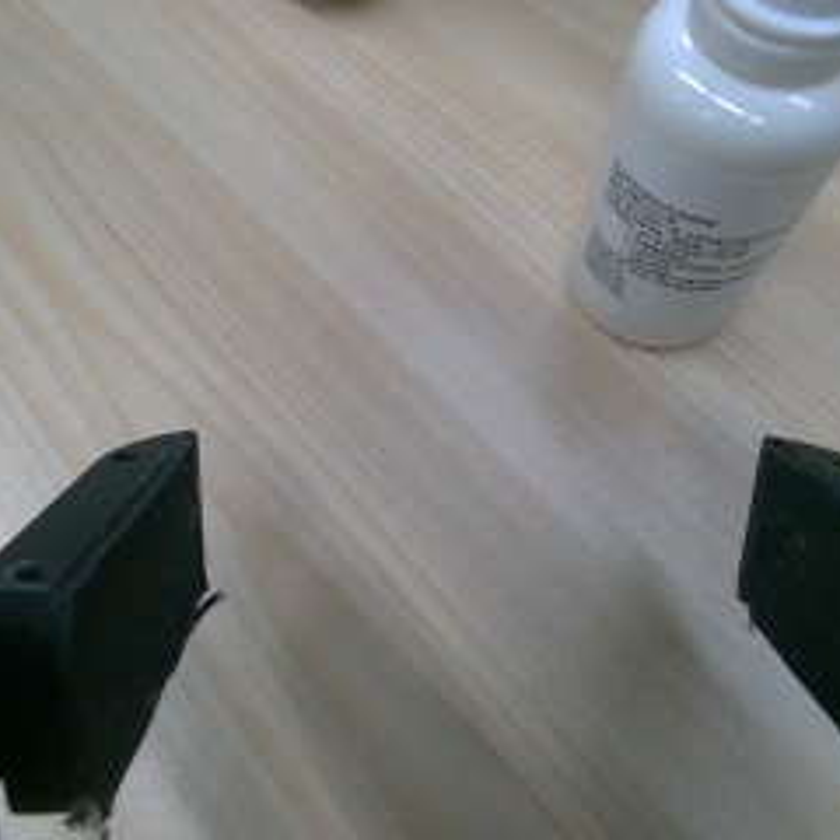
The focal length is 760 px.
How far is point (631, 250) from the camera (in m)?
0.113
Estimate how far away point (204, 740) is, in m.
0.111
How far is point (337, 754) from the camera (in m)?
0.110
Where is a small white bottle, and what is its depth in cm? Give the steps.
Pixel: (715, 166)
Edge pixels: (614, 133), (820, 188)
Apparent size = sqrt((820 - 614)^2 + (188 - 133)^2) = 213 px
Real size: about 2.7 cm
Depth = focal length * real size / apparent size = 760 * 2.7 / 213 = 9.6 cm
